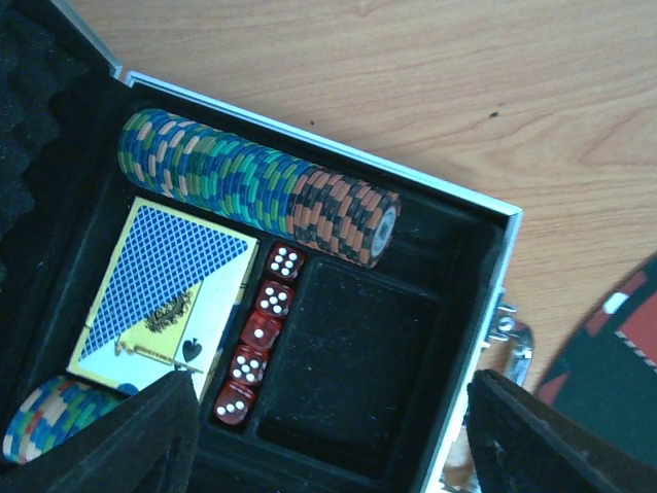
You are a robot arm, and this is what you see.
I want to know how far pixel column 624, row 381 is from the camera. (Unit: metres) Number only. 0.224
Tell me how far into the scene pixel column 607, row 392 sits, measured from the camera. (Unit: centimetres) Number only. 22.4
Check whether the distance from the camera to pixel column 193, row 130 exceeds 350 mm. No
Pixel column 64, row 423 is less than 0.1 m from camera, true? No
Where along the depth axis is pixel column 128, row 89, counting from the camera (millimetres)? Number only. 190
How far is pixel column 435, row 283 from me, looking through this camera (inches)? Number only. 8.6
